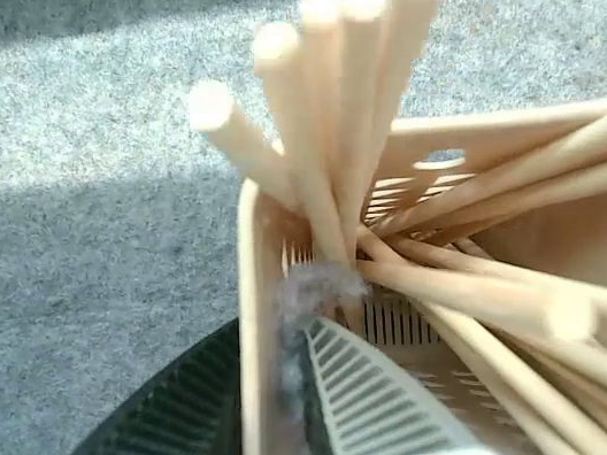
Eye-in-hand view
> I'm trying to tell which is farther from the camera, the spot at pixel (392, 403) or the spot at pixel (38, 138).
The spot at pixel (38, 138).
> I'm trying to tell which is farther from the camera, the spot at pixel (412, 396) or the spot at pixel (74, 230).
The spot at pixel (74, 230).
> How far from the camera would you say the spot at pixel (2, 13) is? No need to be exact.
26 cm.
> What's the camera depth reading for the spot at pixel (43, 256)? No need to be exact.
26 cm.
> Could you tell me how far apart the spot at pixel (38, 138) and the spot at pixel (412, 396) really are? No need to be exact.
23 cm.
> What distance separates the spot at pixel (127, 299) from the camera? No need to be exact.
26 cm.
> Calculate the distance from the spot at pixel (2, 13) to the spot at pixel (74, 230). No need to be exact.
11 cm.
